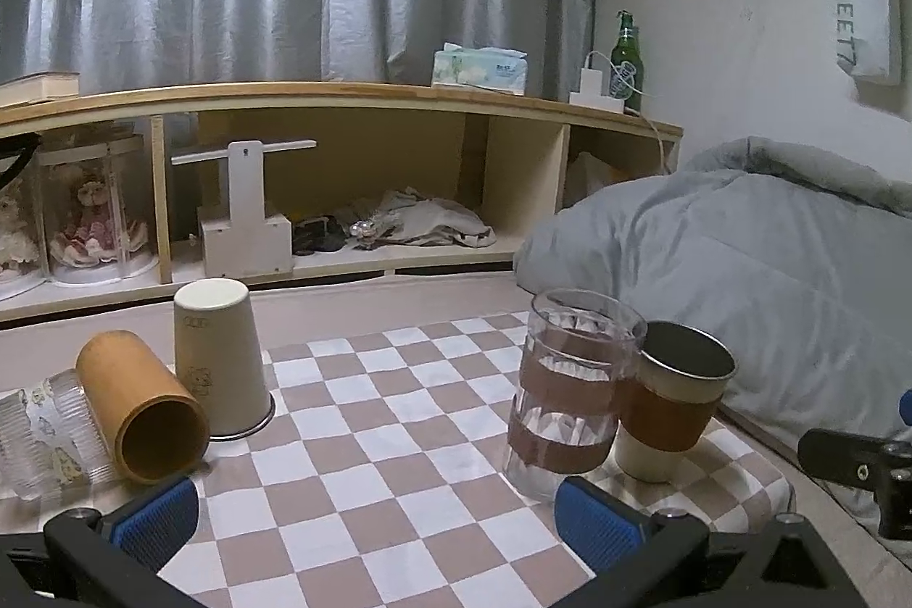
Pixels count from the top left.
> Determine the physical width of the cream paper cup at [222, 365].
about 2.6 inches
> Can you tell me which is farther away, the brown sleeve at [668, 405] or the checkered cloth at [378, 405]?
the checkered cloth
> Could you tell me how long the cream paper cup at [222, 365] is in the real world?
about 4.9 inches
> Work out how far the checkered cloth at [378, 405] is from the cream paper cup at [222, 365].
about 5.3 inches
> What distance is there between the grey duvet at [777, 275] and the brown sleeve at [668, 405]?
about 15.4 inches
